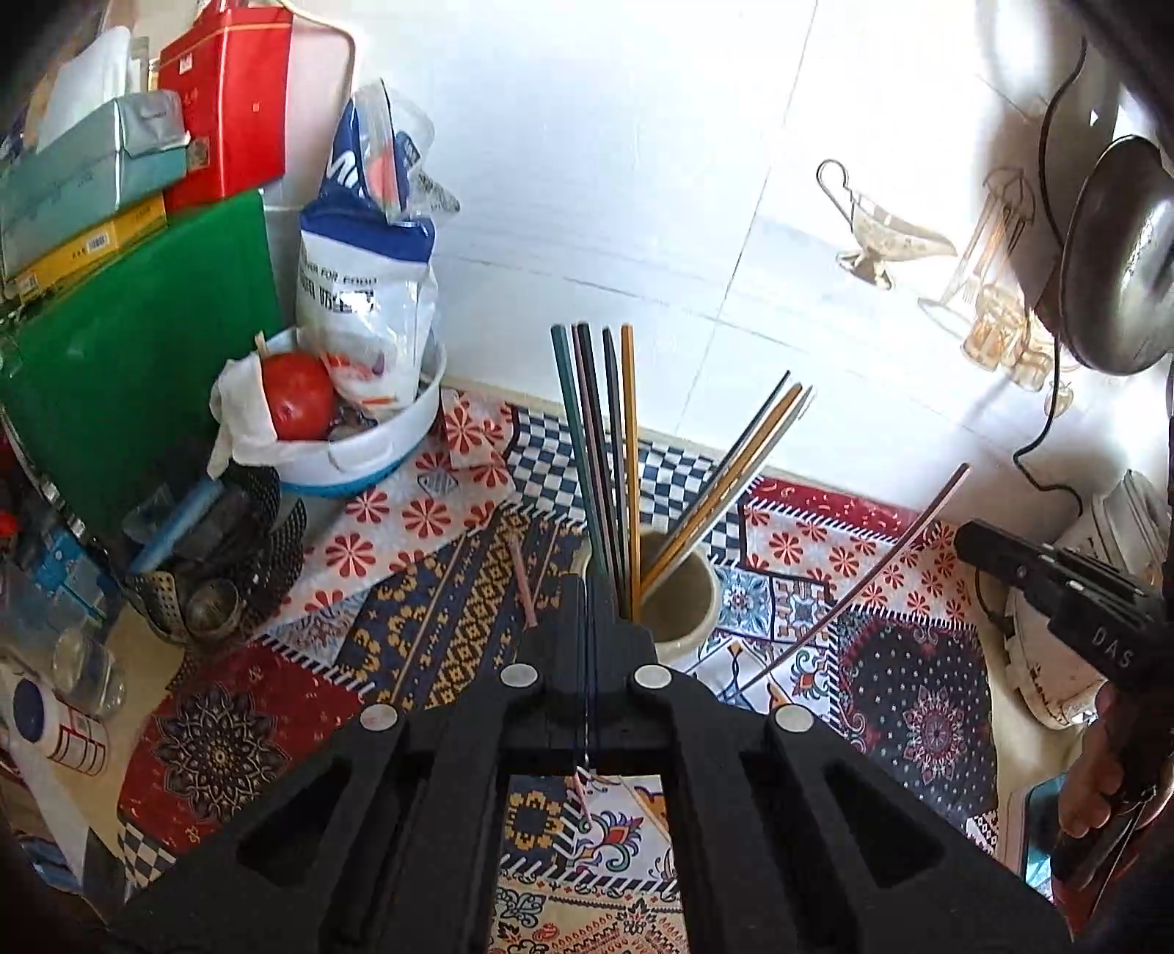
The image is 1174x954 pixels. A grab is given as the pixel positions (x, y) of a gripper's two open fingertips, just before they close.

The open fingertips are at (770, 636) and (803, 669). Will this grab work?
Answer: Yes

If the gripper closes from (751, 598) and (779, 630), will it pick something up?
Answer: No

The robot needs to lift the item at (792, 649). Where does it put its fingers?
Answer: [[762, 635], [802, 679]]

